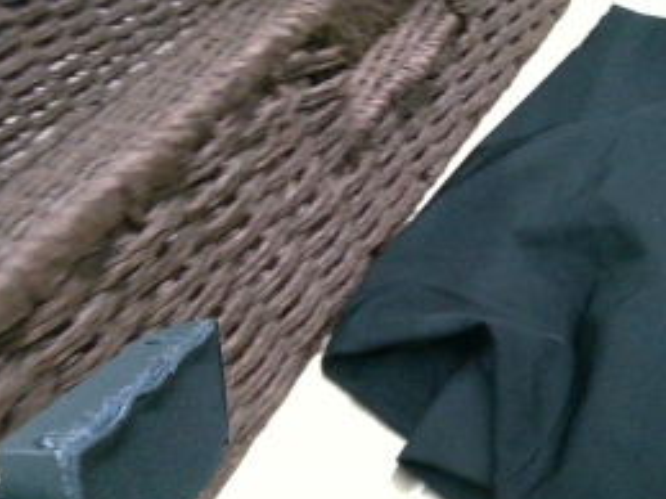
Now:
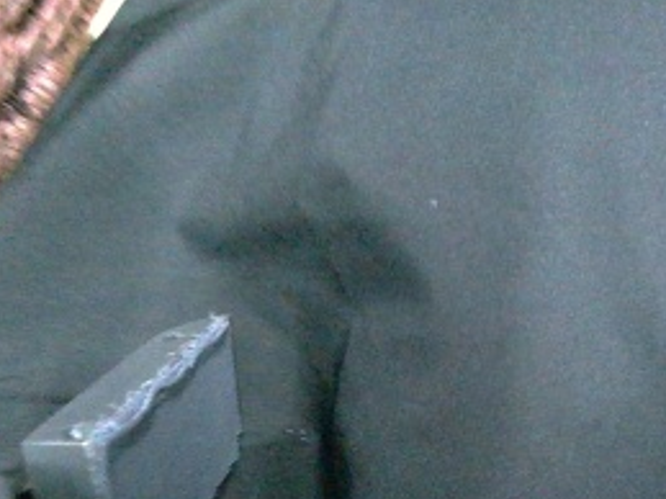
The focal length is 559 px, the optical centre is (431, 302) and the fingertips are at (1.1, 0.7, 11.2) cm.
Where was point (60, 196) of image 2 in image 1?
[454, 210]
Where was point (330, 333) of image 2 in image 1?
[587, 287]
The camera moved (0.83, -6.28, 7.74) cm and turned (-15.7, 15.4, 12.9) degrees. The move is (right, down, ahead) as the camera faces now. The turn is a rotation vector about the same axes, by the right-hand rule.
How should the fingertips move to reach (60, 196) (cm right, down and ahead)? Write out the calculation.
In image 1: (454, 210)
Lens distortion: small
Without the rotation = (454, 210) rotated by (15.7, -15.4, -12.9) degrees = (254, 50)
Shift in x = 254 - 60 = 194 px
Pixels from centre = 254 - 431 = -177 px
Depth = (focal length * move right - pixels from centre * move ahead) / shift = (559 * 0.83 - (-177) * 7.74) / 194 = (463.97 - (-1369.98)) / 194 = 1833.95 / 194 = 9.5 cm
Right of the camera = (x - centre x) * depth / focal length = (60 - 431) * 9.5 / 559 = -6.3 cm
Down from the camera = (y - centre y) * depth / focal length = (196 - 302) * 9.5 / 559 = -1.8 cm
From the fingertips = (right, down, depth) - fingertips = (-6.3, -1.8, 9.5) - (1.1, 0.7, 11.2) = (-7.4, -2.5, -1.7) cm
Would the fingertips close on that exact spot? no
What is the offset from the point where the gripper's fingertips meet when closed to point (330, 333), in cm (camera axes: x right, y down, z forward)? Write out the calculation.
In image 1: (587, 287)
Lens distortion: small
Without the rotation = (587, 287) rotated by (15.7, -15.4, -12.9) degrees = (412, 114)
Shift in y = 114 - 333 = -219 px
Pixels from centre = 114 - 302 = -188 px
Depth = (focal length * move down - pixels from centre * move ahead) / shift = (559 * (-6.28) - (-188) * 7.74) / (-219) = (-3510.52 - (-1455.12)) / (-219) = -2055.4 / (-219) = 9.4 cm
Right of the camera = (x - centre x) * depth / focal length = (330 - 431) * 9.4 / 559 = -1.7 cm
Down from the camera = (y - centre y) * depth / focal length = (333 - 302) * 9.4 / 559 = 0.5 cm
From the fingertips = (right, down, depth) - fingertips = (-1.7, 0.5, 9.4) - (1.1, 0.7, 11.2) = (-2.8, -0.2, -1.8) cm
Would the fingertips close on that exact spot? maybe
